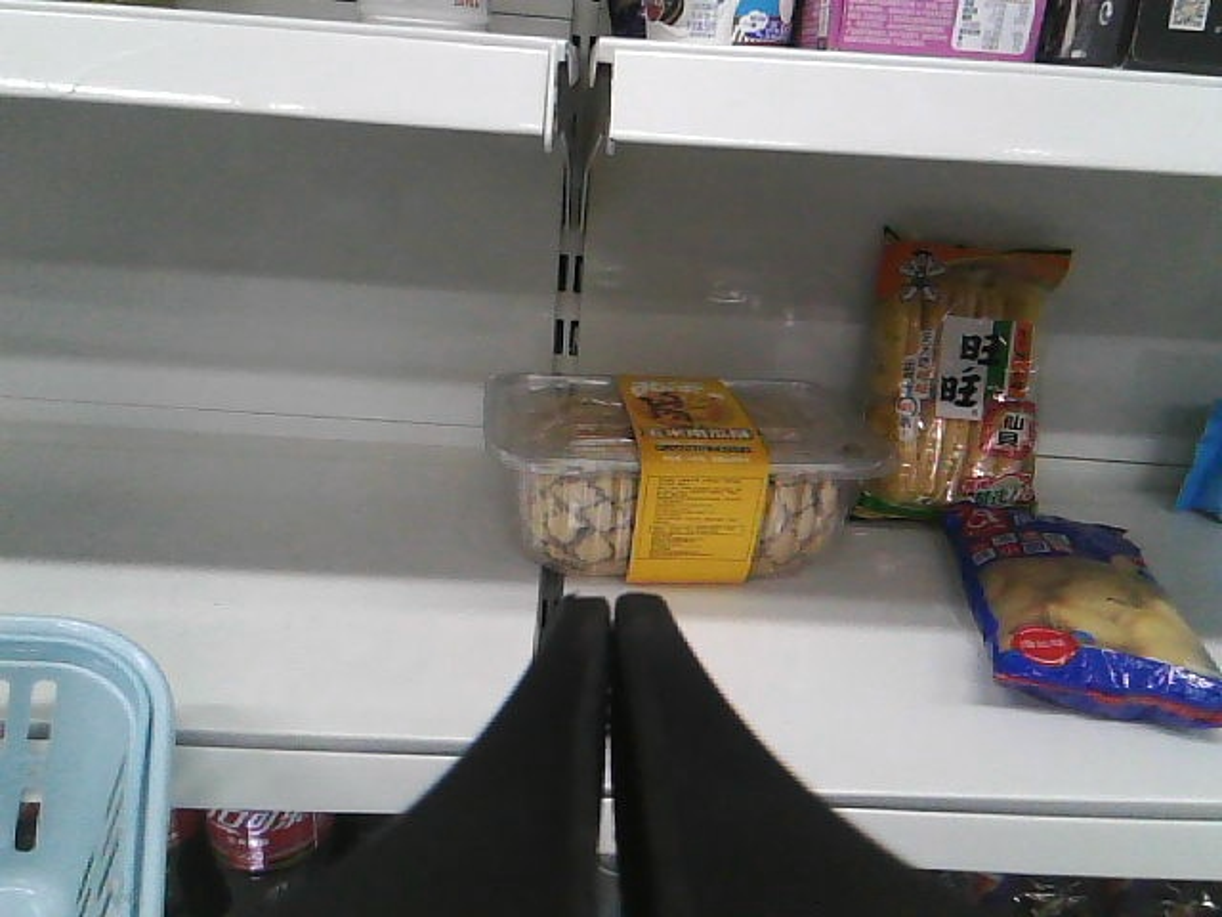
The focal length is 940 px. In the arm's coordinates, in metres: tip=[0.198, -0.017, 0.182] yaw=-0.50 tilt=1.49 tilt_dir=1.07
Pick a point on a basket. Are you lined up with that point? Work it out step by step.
Basket: at (77, 767)
Going straight down, the gripper lands: below the image
Offset right in the image ≈ -0.192 m
Offset up in the image ≈ 0.188 m
Image right, in the arm's axes = (cos(yaw), sin(yaw)) = (cos(-0.50), sin(-0.50)) = (0.878, -0.479)
Image up, in the arm's axes = (-sin(yaw), cos(yaw)) = (0.479, 0.878)
Move = offset right × image right + offset up × image up = -0.192 × (0.878, -0.479) + 0.188 × (0.479, 0.878) = (-0.079, 0.257) m
Goal = tip + move = (0.198, -0.017) + (-0.079, 0.257) = (0.119, 0.240) m
Length of the move = √((-0.079)² + 0.257²) = 0.269 m
Lined up (within 0.02 m)? 0.269 ≥ 0.02, so no
